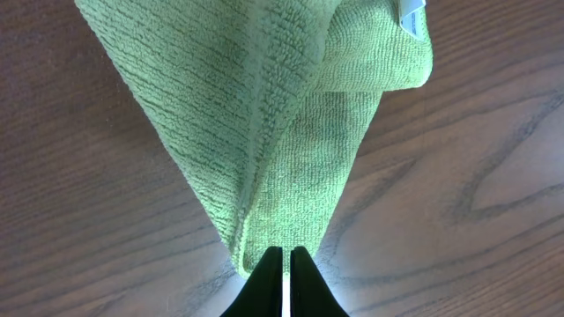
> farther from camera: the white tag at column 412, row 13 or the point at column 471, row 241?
the point at column 471, row 241
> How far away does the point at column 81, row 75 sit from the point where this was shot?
15.1 cm
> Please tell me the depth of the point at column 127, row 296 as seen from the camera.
16.7 cm
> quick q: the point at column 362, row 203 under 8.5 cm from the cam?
no
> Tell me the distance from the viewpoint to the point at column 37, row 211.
15.6 cm
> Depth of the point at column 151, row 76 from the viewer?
13.1 cm
